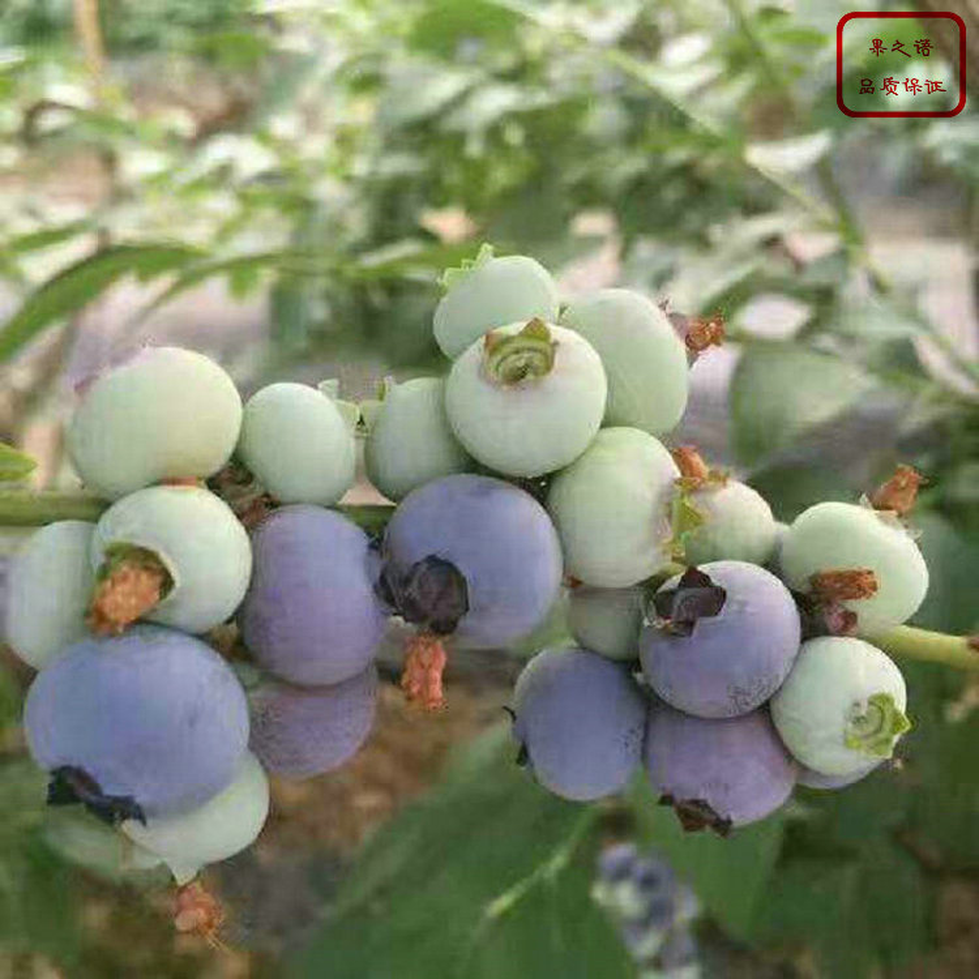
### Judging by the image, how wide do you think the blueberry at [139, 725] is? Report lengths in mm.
17 mm.

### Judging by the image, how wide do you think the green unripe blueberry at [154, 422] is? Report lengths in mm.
14 mm.

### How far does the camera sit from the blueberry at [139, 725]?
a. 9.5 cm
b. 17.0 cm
b

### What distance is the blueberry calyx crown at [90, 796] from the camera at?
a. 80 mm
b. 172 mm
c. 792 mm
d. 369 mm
b

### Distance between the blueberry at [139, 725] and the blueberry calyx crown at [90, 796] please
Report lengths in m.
0.008 m.

